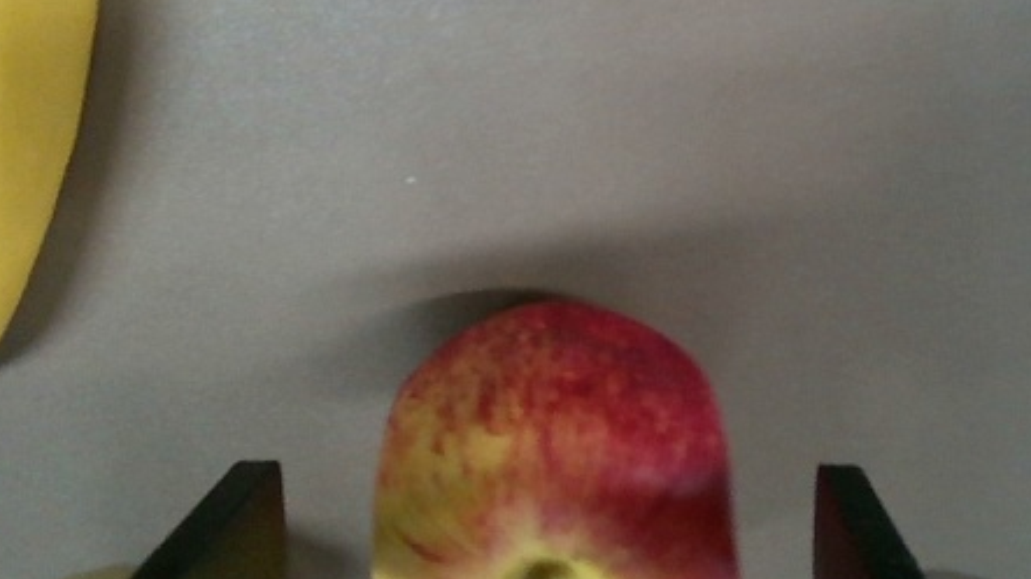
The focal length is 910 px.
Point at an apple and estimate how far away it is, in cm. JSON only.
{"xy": [555, 559], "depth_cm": 14.2}
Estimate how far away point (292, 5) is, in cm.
18.3
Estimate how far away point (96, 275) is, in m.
0.200
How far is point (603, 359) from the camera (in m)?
0.160
